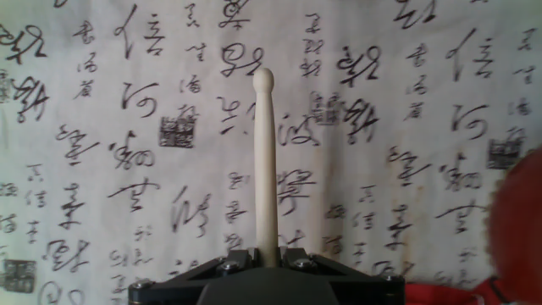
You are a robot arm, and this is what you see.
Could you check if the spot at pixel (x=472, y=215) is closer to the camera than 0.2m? No.
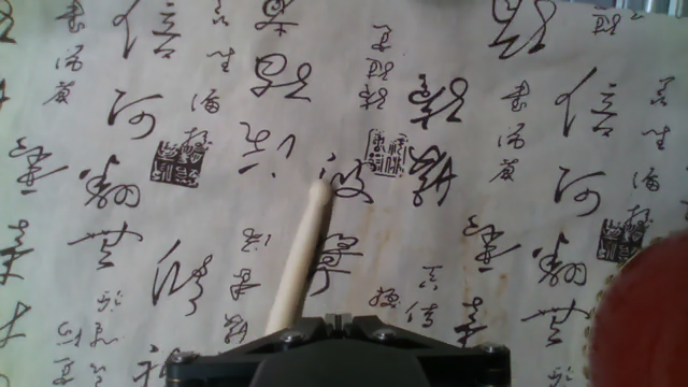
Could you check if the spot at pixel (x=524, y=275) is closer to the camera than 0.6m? Yes.
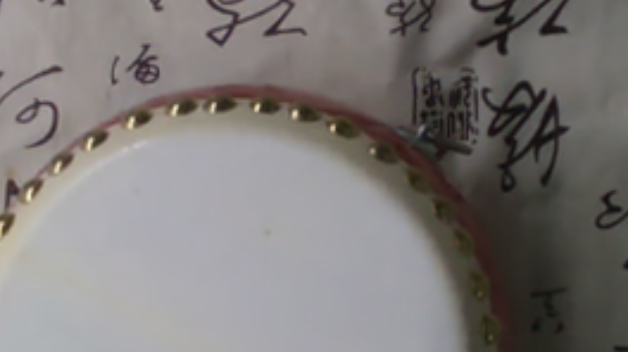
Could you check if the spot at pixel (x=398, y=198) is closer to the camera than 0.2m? No.
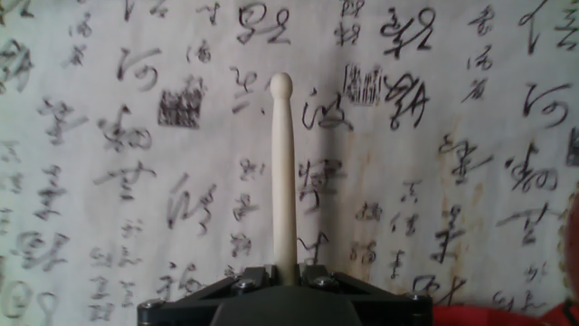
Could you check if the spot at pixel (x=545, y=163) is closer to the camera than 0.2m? No.
